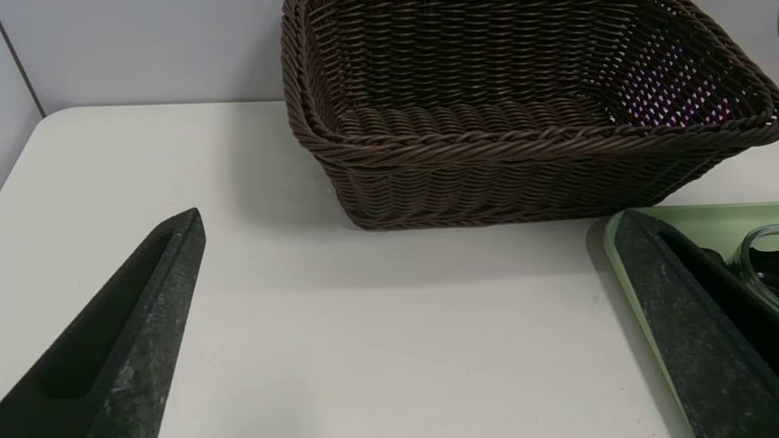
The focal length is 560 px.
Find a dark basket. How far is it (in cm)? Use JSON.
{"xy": [528, 98], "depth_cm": 47.7}
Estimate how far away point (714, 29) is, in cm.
37.8
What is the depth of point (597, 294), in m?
0.352
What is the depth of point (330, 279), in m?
0.359
